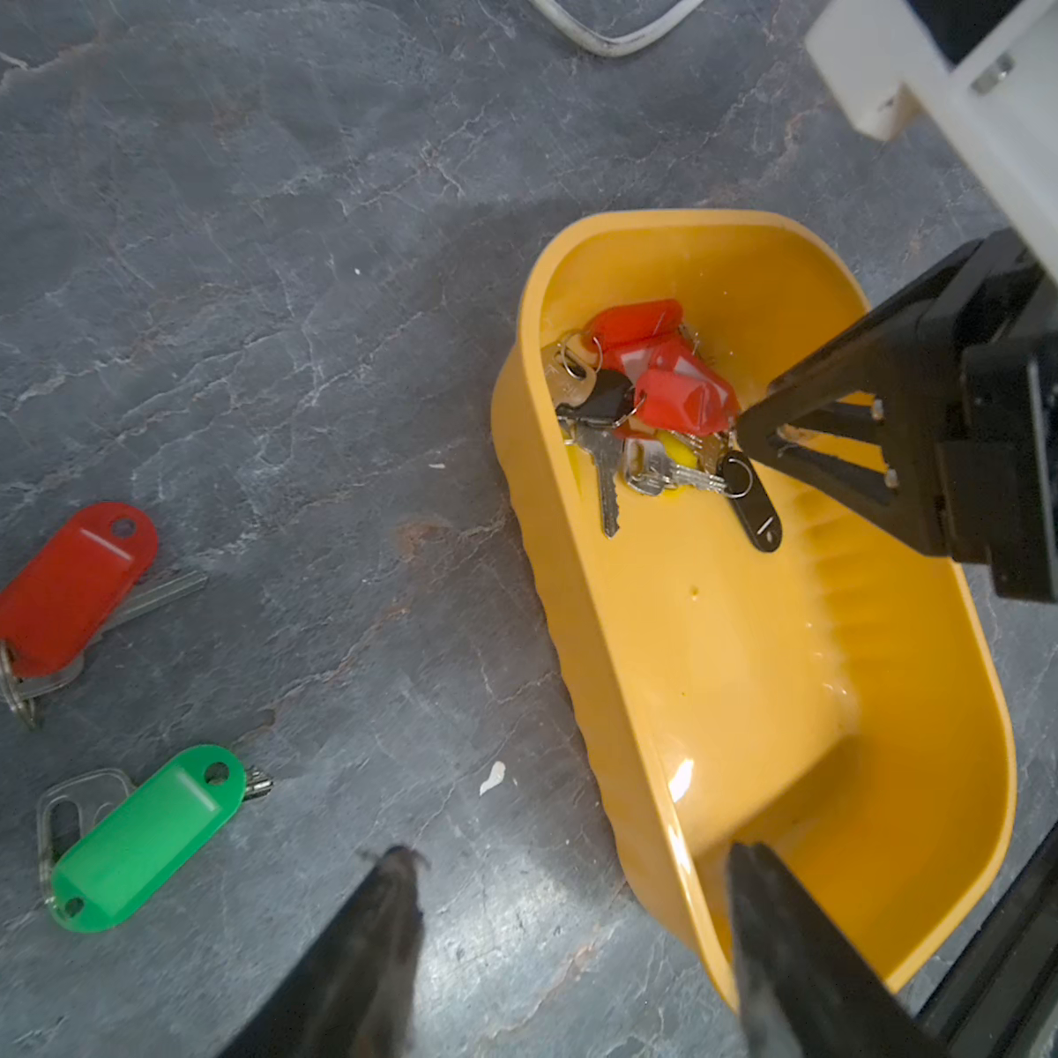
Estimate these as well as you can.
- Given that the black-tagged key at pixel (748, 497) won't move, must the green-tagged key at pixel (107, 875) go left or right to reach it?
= right
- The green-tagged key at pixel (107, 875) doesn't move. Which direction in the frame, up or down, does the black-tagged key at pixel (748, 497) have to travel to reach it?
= down
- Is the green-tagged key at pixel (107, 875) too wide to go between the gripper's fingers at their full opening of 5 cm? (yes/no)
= no
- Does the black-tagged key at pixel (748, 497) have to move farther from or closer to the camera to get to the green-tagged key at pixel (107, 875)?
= closer
